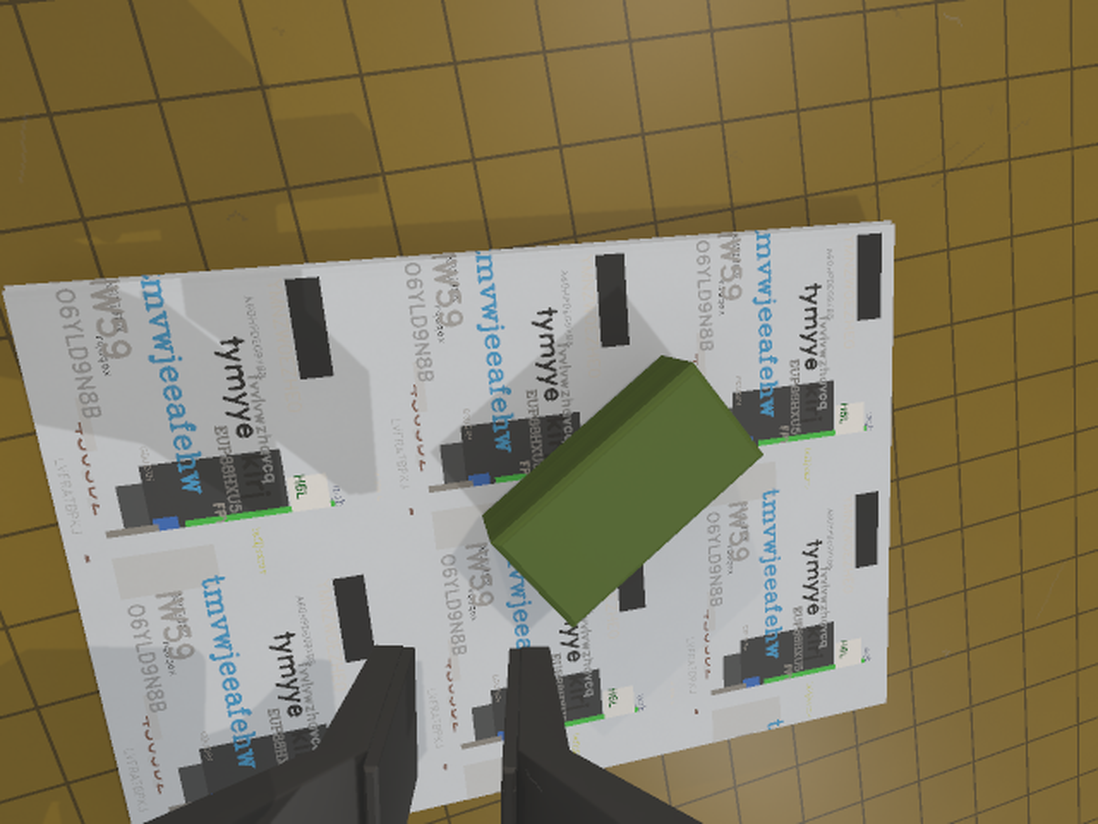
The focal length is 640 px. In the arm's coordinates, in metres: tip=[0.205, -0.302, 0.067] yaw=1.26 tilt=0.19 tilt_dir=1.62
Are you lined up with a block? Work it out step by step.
Block: at (620, 486)
Where the gripper would land: (448, 589)
Gap right in the picture ≈ 0.033 m
Gap up in the picture ≈ 0.029 m
Picture right, in the arm's axes = (cos(yaw), sin(yaw)) = (cos(1.26), sin(1.26)) = (0.306, 0.952)
Picture up, in the arm's axes = (-sin(yaw), cos(yaw)) = (-0.952, 0.306)
Move = gap right · picture right + gap up · picture up = 0.033 · (0.306, 0.952) + 0.029 · (-0.952, 0.306) = (-0.018, 0.040) m
New position = tip + move = (0.205, -0.302) + (-0.018, 0.040) = (0.187, -0.262) m
Length of the move = √((-0.018)² + 0.040²) = 0.044 m
Lined up (within 0.02 m)? 0.044 ≥ 0.02, so no
